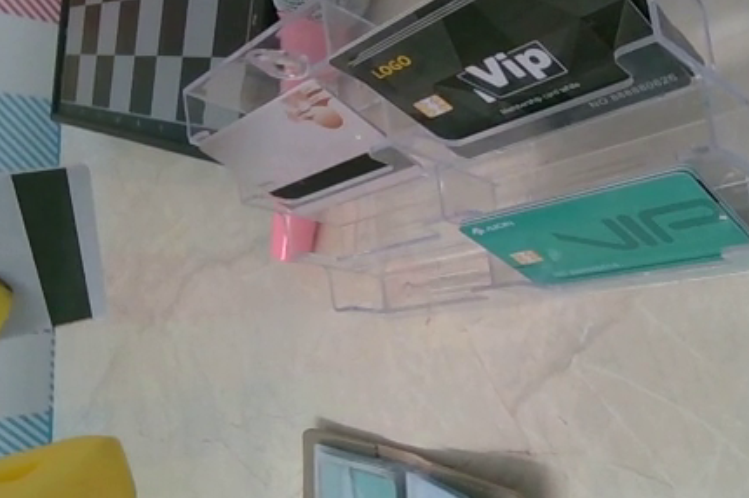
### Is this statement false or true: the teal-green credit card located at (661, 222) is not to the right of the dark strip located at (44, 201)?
False

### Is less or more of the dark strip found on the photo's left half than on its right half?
More

